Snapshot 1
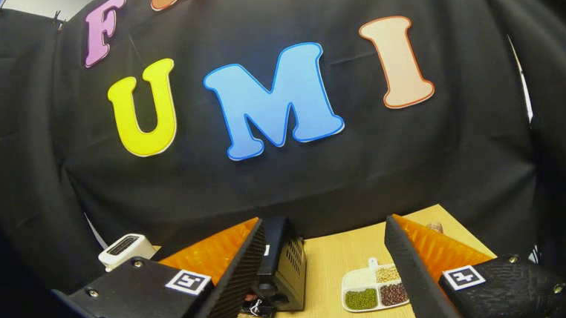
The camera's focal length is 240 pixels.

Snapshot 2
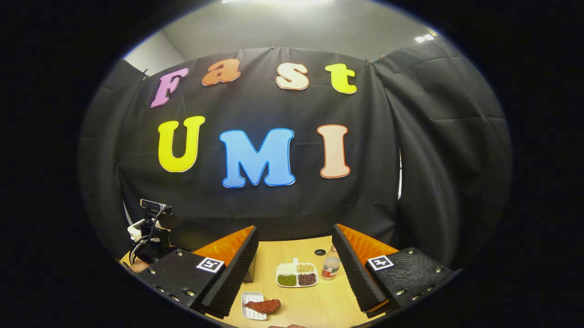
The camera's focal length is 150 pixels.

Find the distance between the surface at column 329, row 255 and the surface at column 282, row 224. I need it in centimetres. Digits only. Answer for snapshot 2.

35.7

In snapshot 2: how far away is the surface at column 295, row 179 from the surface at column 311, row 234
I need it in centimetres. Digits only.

35.8

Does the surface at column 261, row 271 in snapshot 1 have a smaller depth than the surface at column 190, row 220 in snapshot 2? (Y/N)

Y

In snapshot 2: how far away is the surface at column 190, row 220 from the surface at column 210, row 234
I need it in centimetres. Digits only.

14.4

